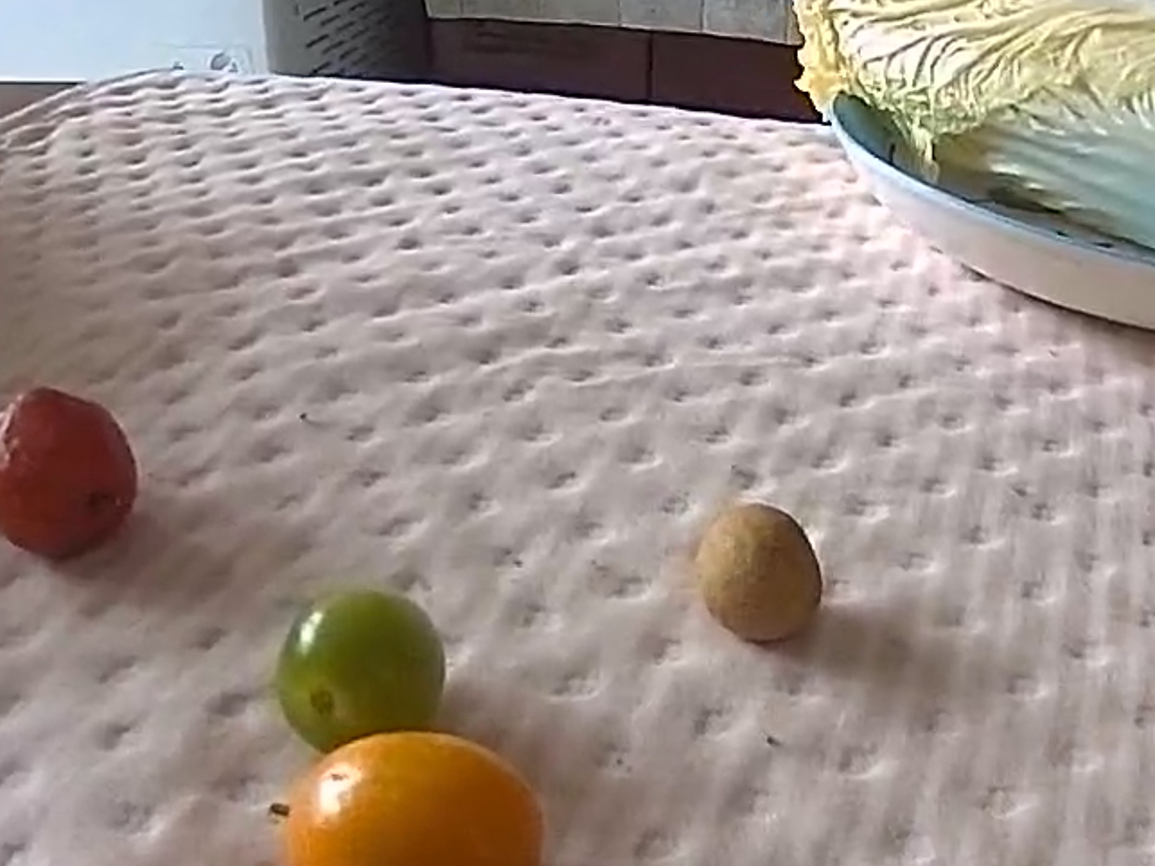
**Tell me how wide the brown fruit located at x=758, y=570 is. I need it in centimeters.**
2.3

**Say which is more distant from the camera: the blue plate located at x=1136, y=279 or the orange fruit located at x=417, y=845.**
blue plate

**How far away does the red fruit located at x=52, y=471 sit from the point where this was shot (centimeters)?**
25.3

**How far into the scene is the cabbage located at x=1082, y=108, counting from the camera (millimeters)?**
329

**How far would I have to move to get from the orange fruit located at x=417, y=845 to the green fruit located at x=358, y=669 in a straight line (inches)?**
1.6

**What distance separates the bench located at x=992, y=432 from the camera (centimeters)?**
28.4

